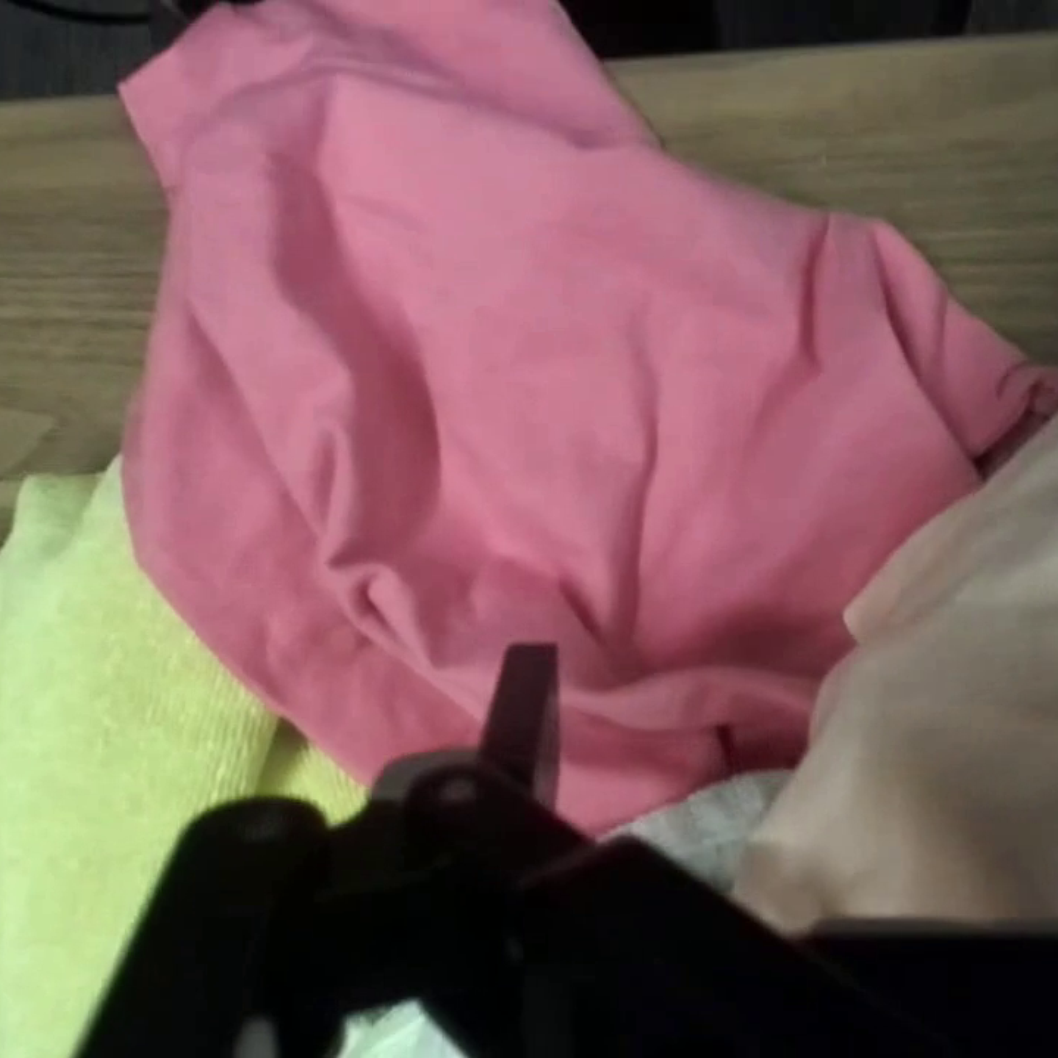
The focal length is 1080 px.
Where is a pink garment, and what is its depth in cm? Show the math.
Position in the image: (573, 398)
Opposite edges: (257, 692), (662, 152)
Span in the image = sqrt((662 - 257)**2 + (692 - 152)**2) = 675 px
Physical span ~ 14.8 cm
Depth = focal length * physical span / span in the image = 1080 * 14.8 / 675 = 23.7 cm
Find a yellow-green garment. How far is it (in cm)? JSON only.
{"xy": [71, 729], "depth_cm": 23.7}
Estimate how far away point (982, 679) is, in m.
0.178
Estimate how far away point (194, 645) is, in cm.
23.9
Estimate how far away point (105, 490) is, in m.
0.248
